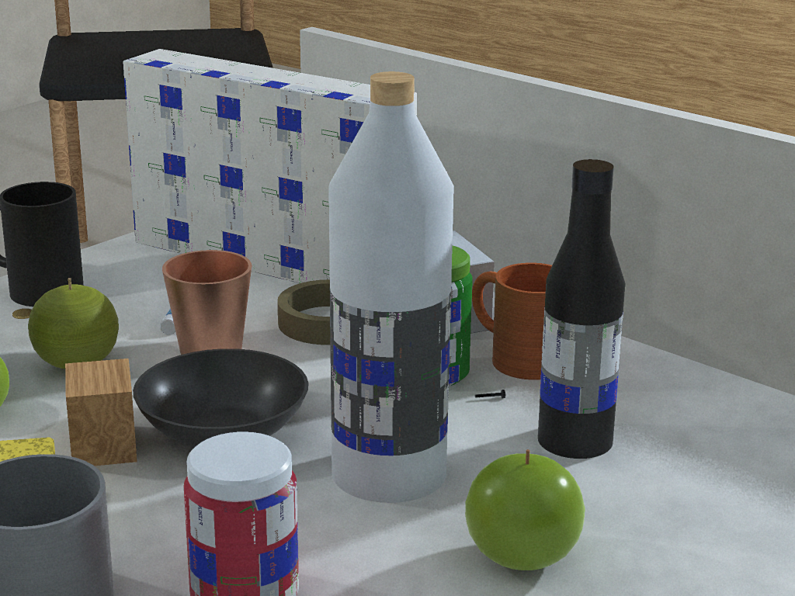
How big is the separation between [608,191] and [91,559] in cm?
45.1

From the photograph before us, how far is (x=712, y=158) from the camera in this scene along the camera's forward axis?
139.3cm

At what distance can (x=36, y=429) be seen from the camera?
3.888 feet

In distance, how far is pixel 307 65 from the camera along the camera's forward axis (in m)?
1.720

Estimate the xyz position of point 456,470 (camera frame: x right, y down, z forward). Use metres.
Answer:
(0.045, 0.133, 1.132)

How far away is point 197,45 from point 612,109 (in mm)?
1682

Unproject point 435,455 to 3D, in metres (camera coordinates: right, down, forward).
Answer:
(0.028, 0.117, 1.091)

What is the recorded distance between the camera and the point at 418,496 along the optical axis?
109.3cm

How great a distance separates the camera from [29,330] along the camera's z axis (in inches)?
49.64

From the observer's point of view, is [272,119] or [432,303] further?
[272,119]

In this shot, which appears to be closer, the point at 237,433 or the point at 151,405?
the point at 237,433

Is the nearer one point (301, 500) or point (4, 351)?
point (301, 500)

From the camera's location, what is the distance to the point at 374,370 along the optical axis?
1045mm

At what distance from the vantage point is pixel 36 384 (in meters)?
1.257

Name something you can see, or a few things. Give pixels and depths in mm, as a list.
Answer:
- box (237,157): 1445 mm

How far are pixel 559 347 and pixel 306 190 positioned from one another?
0.391 m

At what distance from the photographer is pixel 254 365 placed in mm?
1228

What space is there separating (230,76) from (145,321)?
254 mm
